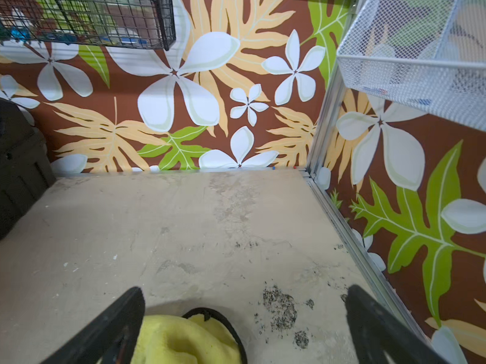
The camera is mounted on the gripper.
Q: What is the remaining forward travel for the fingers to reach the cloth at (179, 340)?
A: 2.4 inches
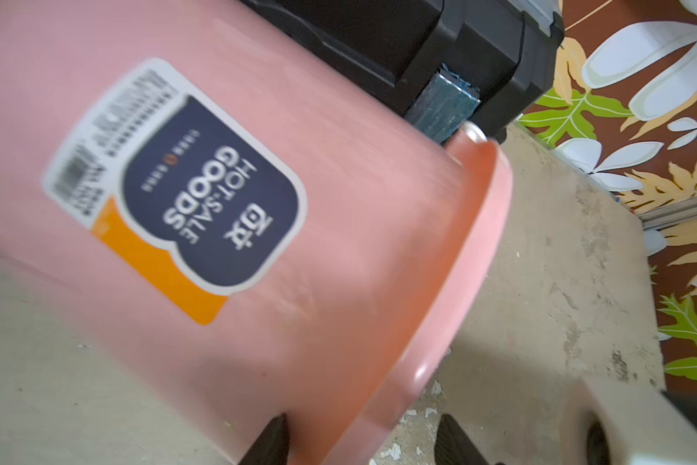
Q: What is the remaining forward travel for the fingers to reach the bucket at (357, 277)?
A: 0.6 inches
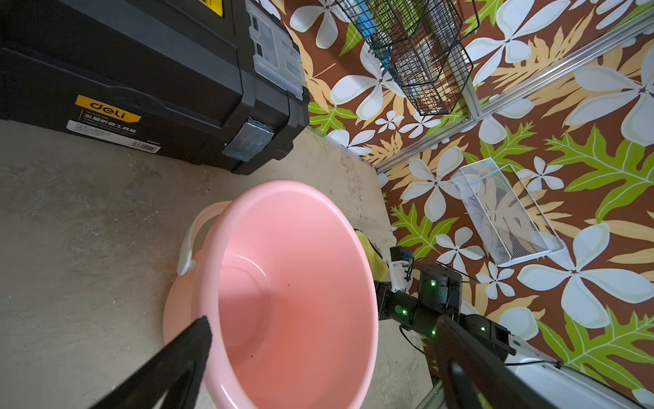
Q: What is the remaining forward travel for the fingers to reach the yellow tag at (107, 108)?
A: 7.7 inches
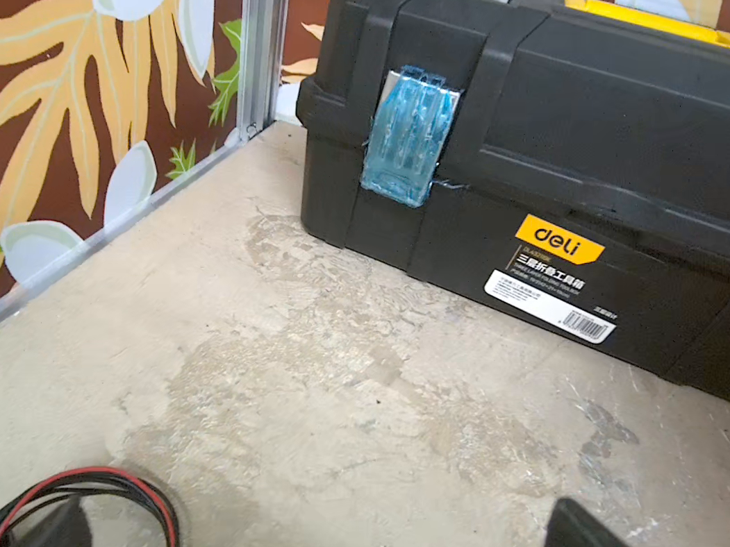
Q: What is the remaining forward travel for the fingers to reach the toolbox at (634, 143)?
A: 7.6 inches
